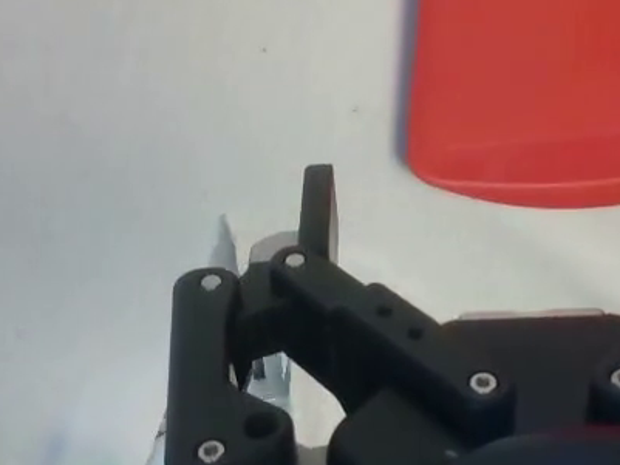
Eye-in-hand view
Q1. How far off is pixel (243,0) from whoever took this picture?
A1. Roughly 46cm from the viewpoint.

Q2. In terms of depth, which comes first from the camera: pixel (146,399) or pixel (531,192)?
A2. Pixel (531,192) is the nearer one.

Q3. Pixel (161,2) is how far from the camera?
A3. 46cm or so.

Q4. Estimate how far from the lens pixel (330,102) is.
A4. The camera is 51cm from pixel (330,102).

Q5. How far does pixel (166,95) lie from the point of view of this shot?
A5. About 49cm.

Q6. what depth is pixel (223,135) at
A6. 52cm.

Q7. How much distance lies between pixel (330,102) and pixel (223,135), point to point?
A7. I'd say 6cm.

